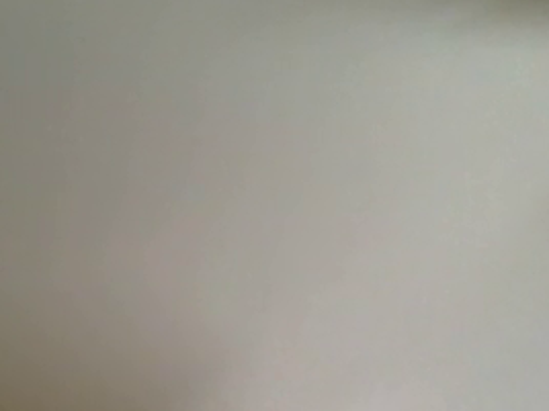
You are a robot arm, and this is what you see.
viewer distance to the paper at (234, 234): 0.086 meters.
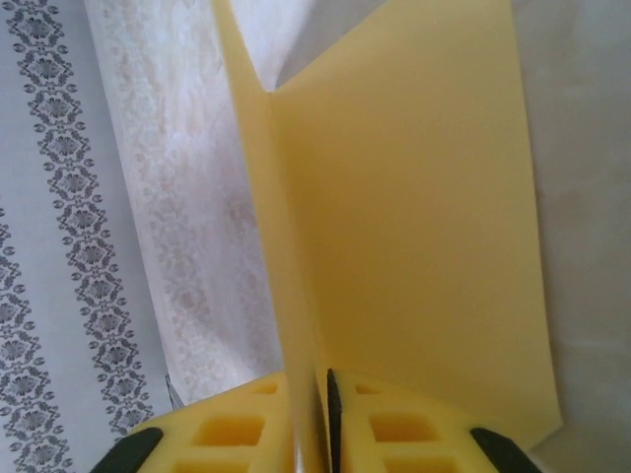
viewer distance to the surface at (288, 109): 0.137 meters.
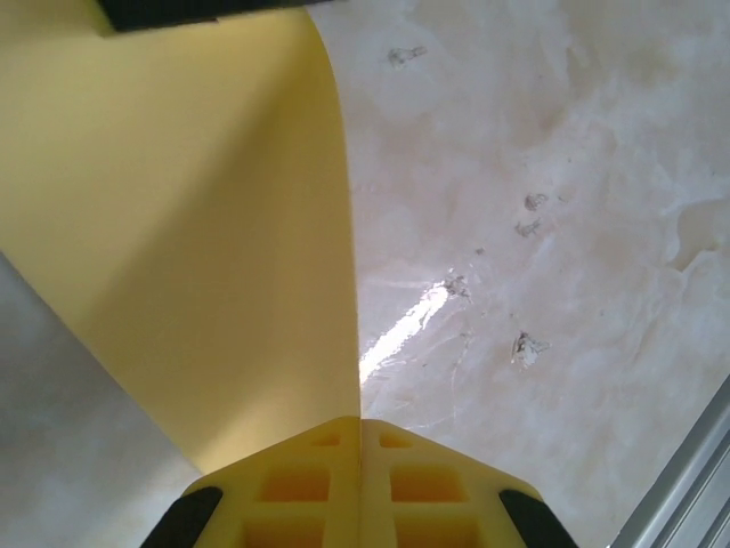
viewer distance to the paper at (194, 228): 0.122 meters.
